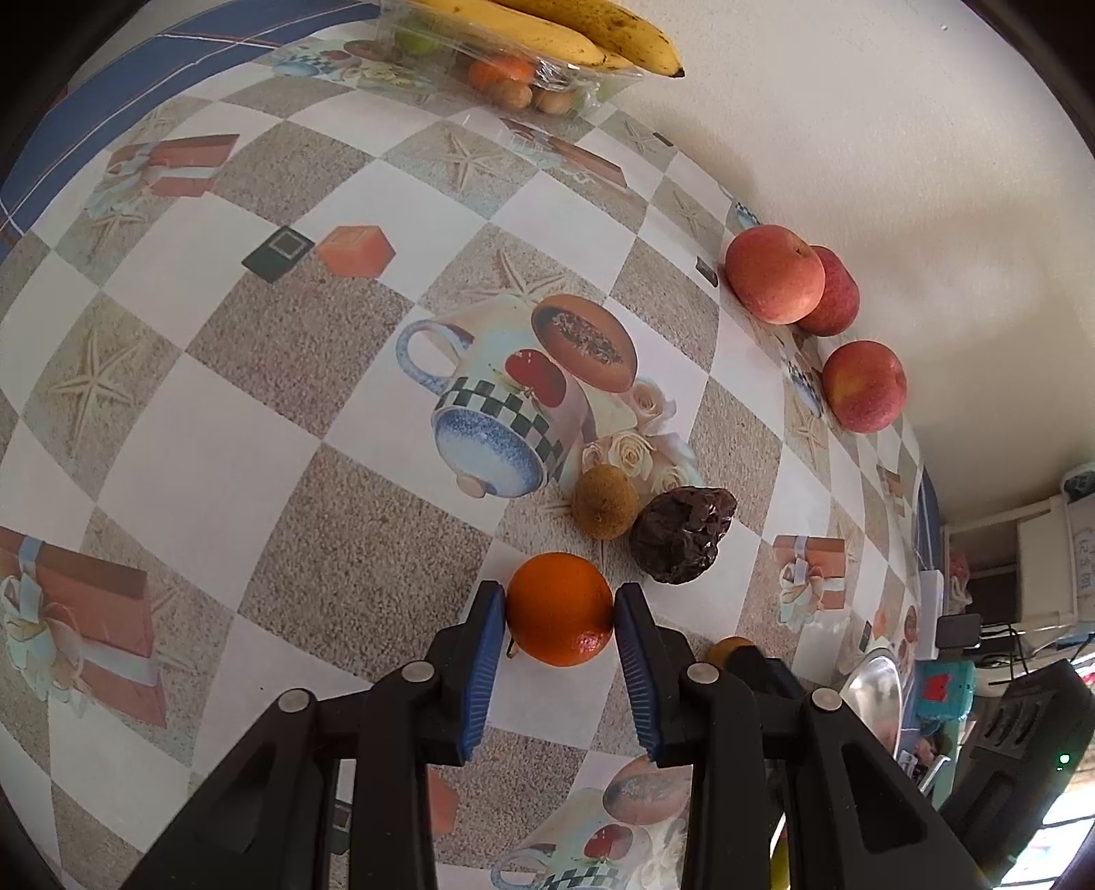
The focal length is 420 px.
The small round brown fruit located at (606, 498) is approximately 0.023 m in width.
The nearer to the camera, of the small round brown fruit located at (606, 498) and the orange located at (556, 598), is the orange.
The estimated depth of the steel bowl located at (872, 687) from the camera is 0.235 m.
